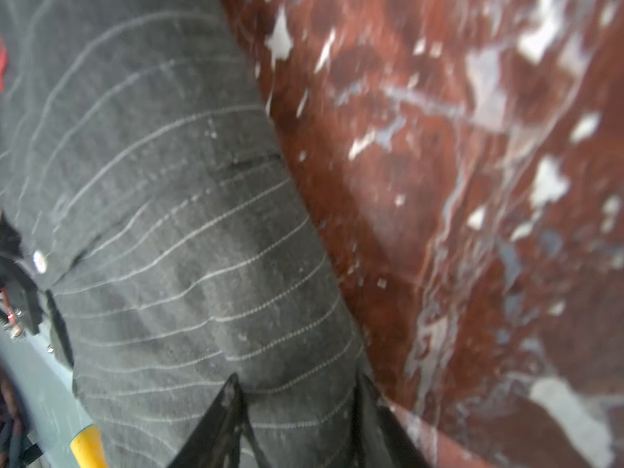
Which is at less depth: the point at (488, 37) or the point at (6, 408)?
the point at (488, 37)
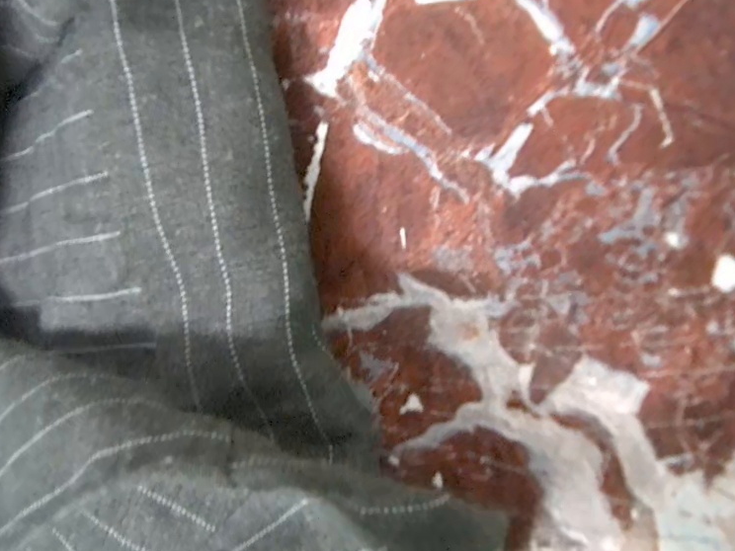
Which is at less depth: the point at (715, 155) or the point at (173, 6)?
the point at (715, 155)
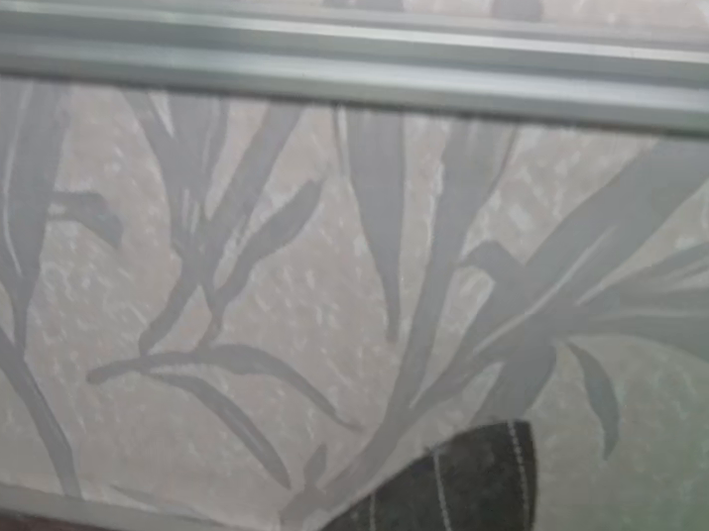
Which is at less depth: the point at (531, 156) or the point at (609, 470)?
the point at (531, 156)
